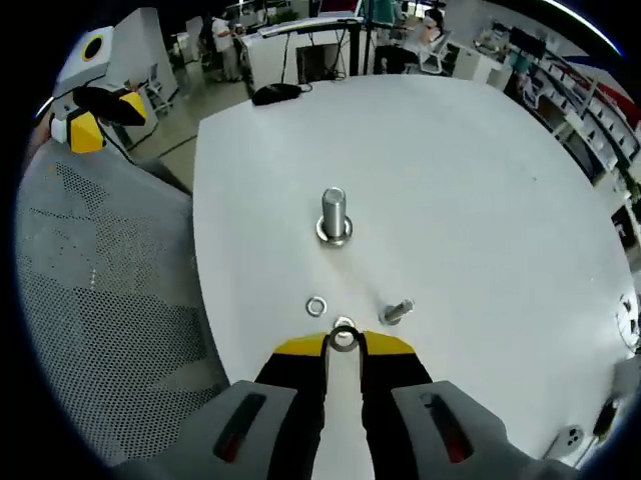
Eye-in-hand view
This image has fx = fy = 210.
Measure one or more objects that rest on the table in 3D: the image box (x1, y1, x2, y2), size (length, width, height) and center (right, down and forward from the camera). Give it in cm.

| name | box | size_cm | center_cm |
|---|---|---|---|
| large silver bolt | [380, 299, 415, 326] | [1.8, 1.3, 5.8] | [5.9, 5.8, 15.5] |
| large silver bolt | [316, 187, 353, 246] | [3.5, 2.5, 6.8] | [1.2, -1.7, 19.2] |

